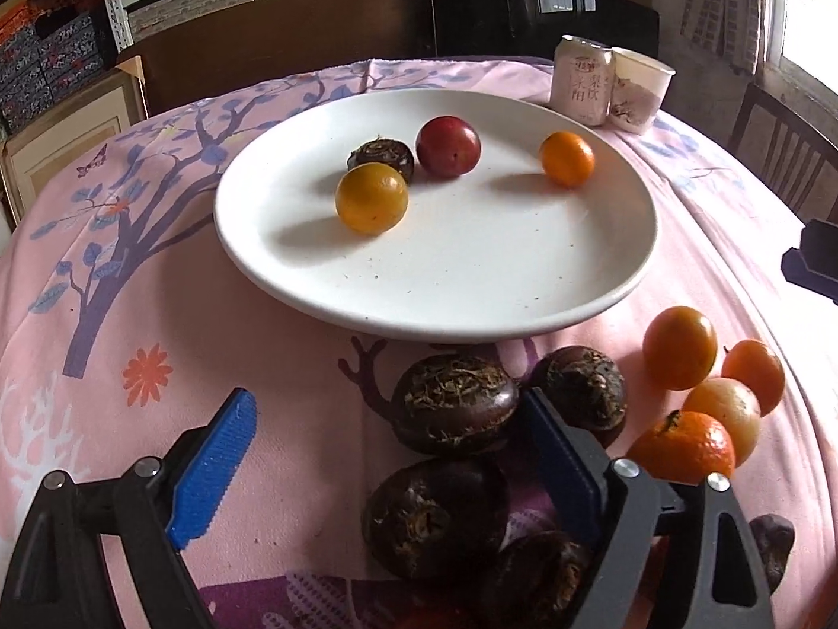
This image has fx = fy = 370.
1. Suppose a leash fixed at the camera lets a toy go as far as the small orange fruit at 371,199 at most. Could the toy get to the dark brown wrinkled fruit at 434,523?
yes
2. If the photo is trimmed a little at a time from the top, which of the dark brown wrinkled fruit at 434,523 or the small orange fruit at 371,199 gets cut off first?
the small orange fruit
